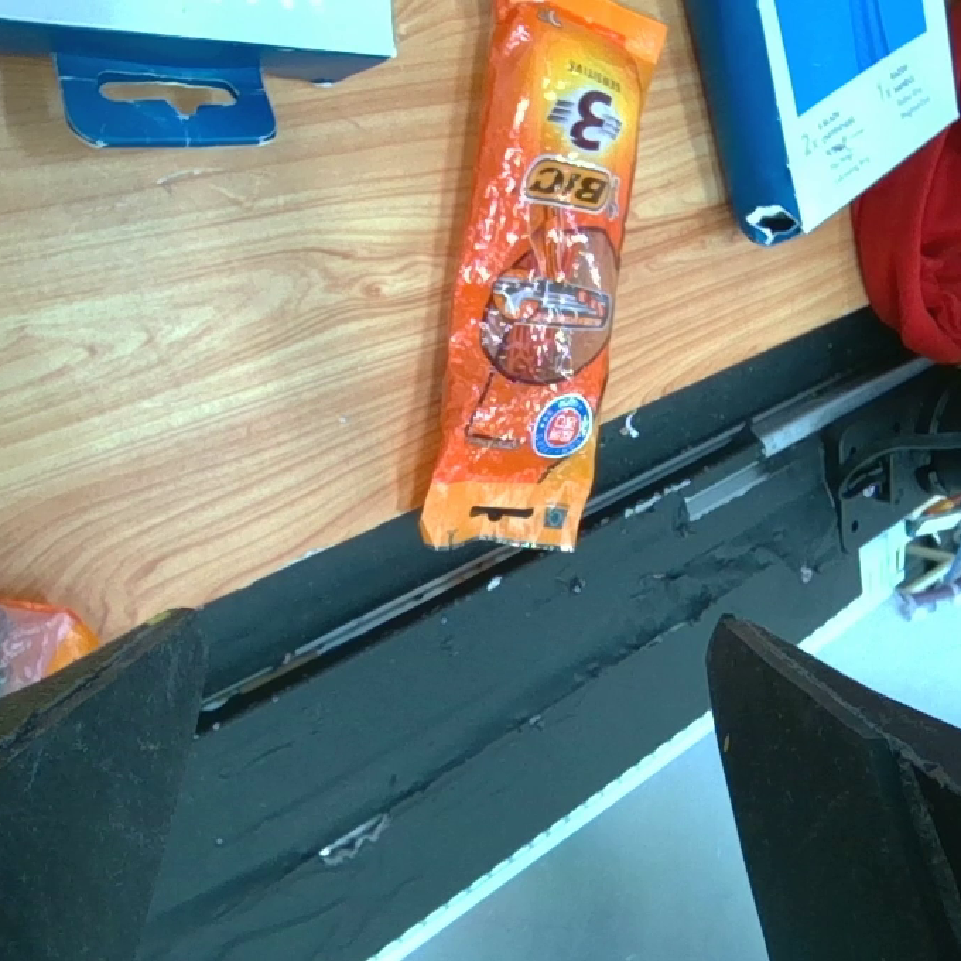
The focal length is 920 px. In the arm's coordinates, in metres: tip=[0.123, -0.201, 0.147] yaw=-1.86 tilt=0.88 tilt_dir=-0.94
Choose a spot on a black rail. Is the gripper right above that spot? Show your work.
Black rail: at (543, 638)
Going straight down, the gripper lands at: (161, 495)
Error right in the picture ≈ 0.147 m
Error up in the picture ≈ -0.072 m
Picture right, in the arm's axes = (cos(yaw), sin(yaw)) = (cos(-1.86), sin(-1.86)) = (-0.285, -0.958)
Picture up, in the arm's axes = (-sin(yaw), cos(yaw)) = (0.958, -0.285)
Move = error right · picture right + error up · picture up = 0.147 · (-0.285, -0.958) + (-0.072) · (0.958, -0.285) = (-0.111, -0.120) m
Goal = tip + move = (0.123, -0.201) + (-0.111, -0.120) = (0.012, -0.321) m
Length of the move = √((-0.111)² + (-0.120)²) = 0.163 m
Lined up (within 0.02 m)? 0.163 ≥ 0.02, so no
